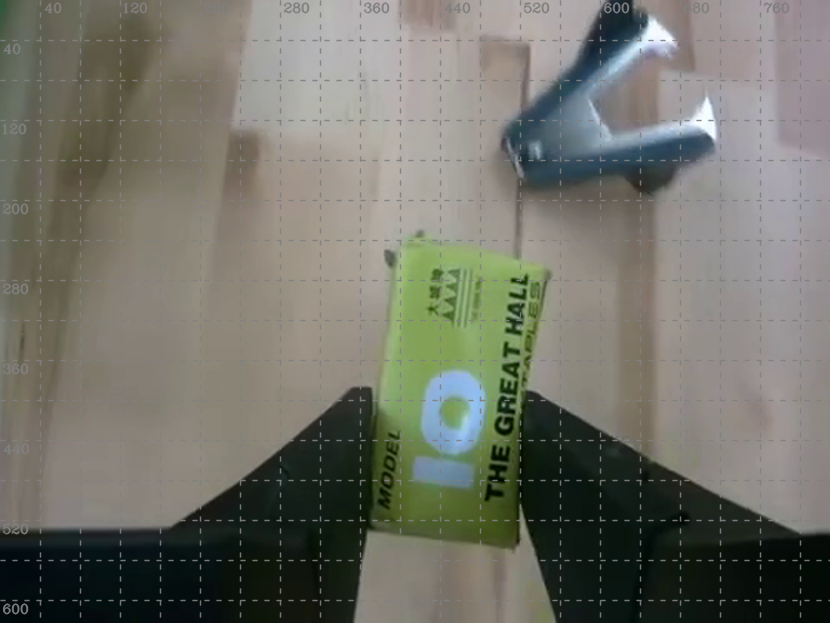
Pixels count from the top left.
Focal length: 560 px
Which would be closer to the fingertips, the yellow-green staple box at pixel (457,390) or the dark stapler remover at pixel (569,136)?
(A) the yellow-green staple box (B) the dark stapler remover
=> (A)
